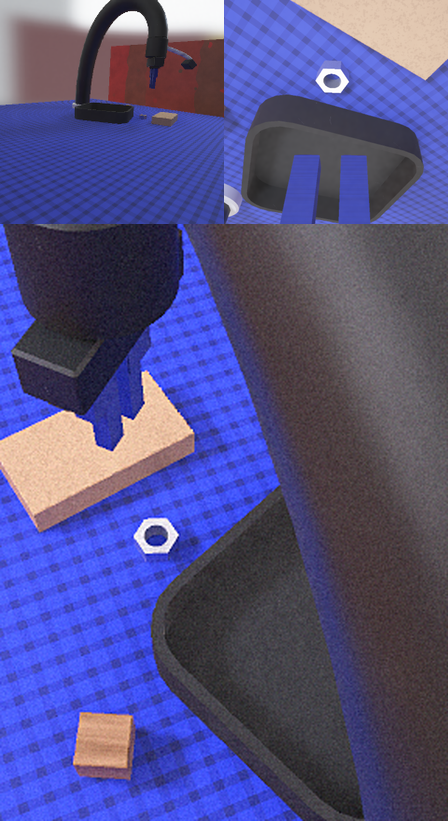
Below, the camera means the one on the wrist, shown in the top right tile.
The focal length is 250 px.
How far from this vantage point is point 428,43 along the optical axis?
0.18 metres

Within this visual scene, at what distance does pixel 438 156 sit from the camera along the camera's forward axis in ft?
1.01

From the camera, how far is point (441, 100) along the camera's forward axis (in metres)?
0.25

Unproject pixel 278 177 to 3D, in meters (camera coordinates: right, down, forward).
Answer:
(-0.082, 0.092, 0.357)

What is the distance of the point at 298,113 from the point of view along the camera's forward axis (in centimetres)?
23.8

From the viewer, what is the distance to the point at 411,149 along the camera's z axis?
0.828ft

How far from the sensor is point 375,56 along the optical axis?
217mm

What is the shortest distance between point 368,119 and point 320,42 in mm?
96

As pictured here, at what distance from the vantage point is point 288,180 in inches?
14.23

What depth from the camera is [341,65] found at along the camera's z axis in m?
0.22

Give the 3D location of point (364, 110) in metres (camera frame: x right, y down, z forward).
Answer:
(0.030, -0.002, 0.262)

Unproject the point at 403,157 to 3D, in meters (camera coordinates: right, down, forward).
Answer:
(0.085, 0.057, 0.309)

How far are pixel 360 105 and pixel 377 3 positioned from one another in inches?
4.53

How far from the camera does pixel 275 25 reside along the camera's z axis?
205mm
